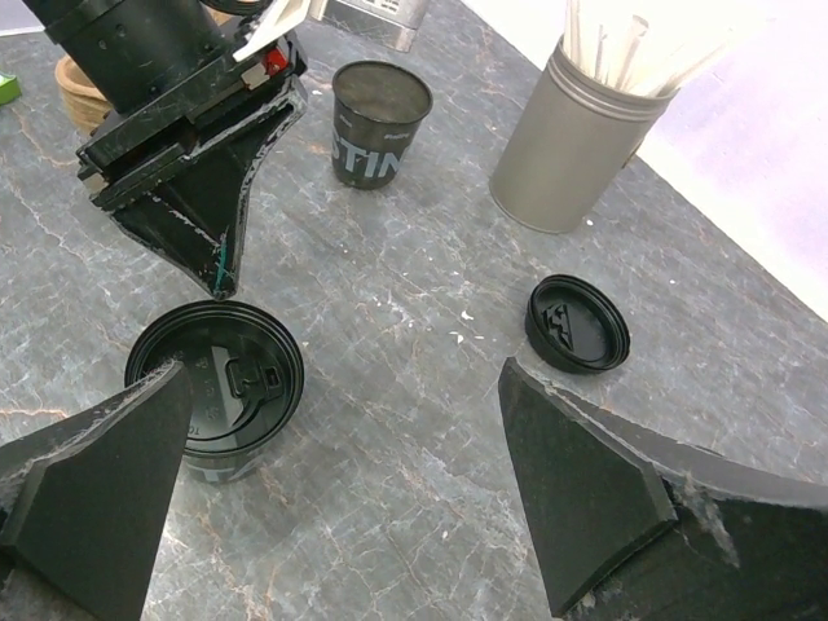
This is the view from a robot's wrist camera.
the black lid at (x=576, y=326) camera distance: 48.2 cm.
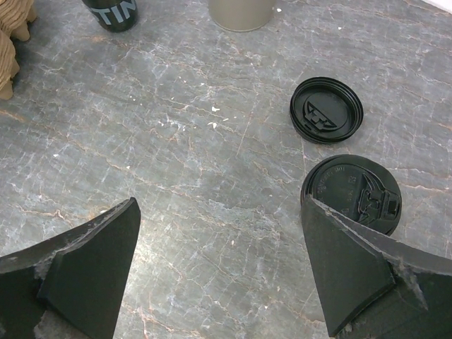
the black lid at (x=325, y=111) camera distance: 39.8 cm.
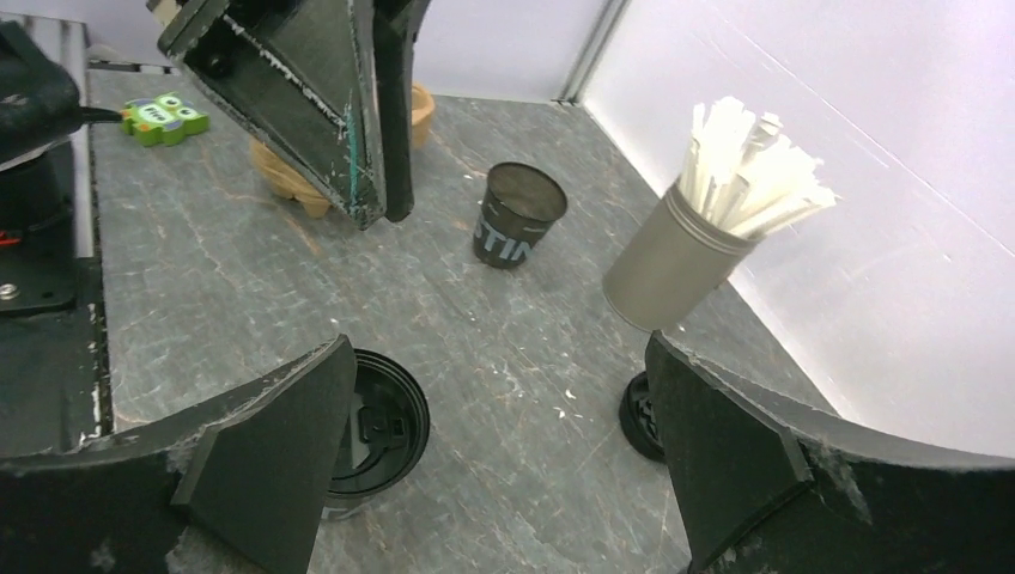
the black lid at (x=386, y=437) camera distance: 30.9 cm.
